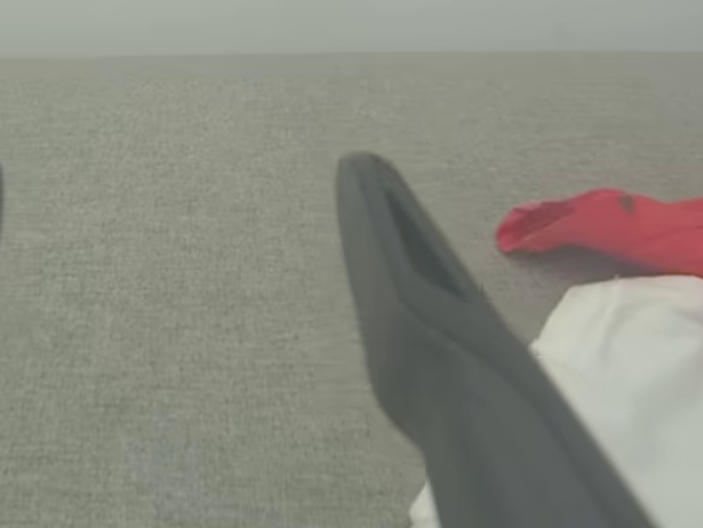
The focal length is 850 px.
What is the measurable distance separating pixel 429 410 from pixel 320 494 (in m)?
0.18

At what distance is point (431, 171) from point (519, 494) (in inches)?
12.47

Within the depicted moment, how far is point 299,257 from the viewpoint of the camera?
1.074 feet

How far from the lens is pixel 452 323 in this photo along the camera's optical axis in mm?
83

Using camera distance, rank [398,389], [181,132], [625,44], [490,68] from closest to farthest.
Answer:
[398,389] < [181,132] < [490,68] < [625,44]

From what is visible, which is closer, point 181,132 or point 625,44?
point 181,132

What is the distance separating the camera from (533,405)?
0.08m

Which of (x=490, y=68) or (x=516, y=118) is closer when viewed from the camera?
(x=516, y=118)

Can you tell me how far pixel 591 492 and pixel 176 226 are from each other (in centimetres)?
28.2

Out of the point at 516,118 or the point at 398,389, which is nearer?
the point at 398,389

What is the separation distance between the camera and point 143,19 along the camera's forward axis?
2.104 feet

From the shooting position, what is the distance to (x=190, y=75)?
1.491ft

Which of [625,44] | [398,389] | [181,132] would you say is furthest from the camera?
[625,44]

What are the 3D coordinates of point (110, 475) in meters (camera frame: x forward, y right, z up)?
(0.250, -0.070, -0.061)

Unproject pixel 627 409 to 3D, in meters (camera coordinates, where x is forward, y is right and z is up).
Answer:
(0.280, 0.080, -0.041)

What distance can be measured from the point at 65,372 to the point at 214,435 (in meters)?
0.05

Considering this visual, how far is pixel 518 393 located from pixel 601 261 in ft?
0.90

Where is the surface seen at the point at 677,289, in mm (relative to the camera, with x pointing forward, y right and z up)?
(313, 108, -7)

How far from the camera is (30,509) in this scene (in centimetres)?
24.0

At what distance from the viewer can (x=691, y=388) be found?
0.29 metres

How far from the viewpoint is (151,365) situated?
0.28 metres

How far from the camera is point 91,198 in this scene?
34.8cm

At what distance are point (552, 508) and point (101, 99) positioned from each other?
395 millimetres
